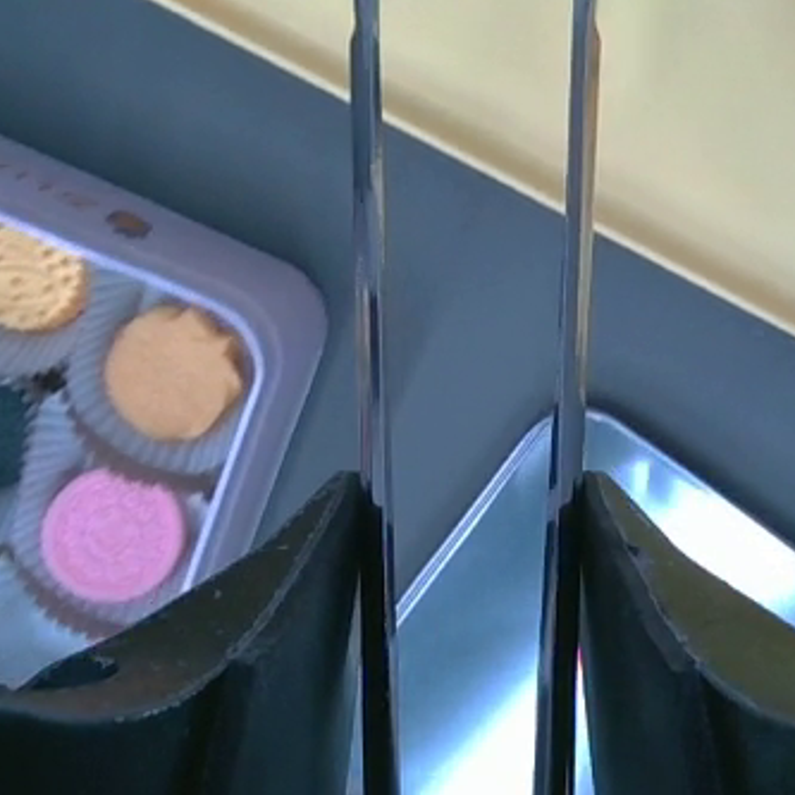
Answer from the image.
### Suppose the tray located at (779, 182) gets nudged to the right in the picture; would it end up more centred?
no

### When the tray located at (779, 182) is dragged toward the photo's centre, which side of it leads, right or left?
left

